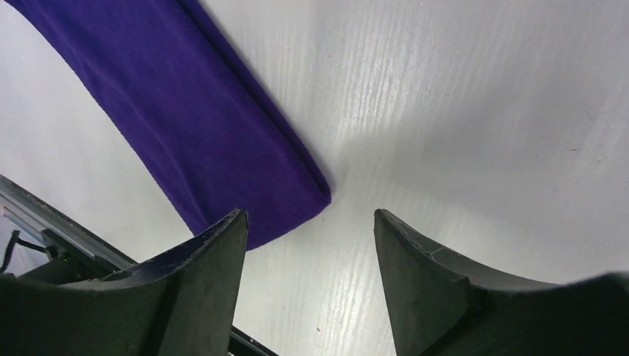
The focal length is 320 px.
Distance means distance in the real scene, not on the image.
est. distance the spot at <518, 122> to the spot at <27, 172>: 61 cm
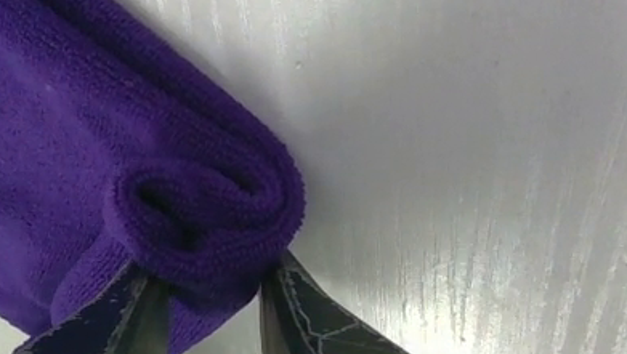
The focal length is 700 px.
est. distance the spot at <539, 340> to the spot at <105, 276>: 10 cm
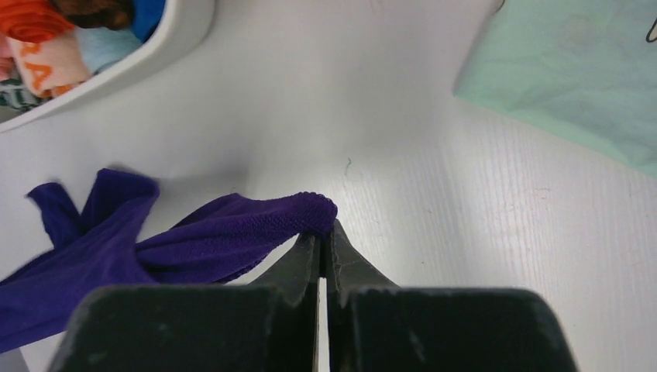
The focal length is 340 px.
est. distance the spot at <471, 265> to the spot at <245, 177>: 24 cm
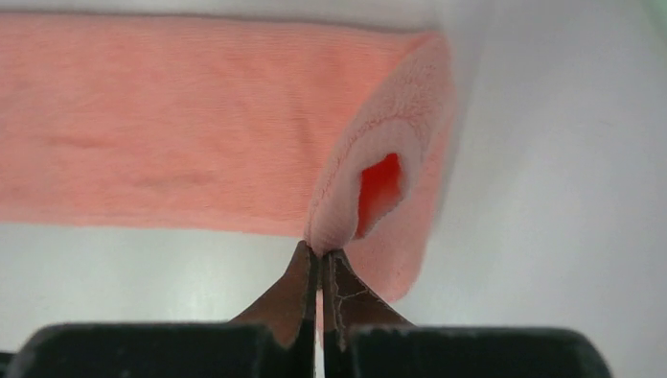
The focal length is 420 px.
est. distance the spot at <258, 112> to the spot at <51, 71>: 11 cm
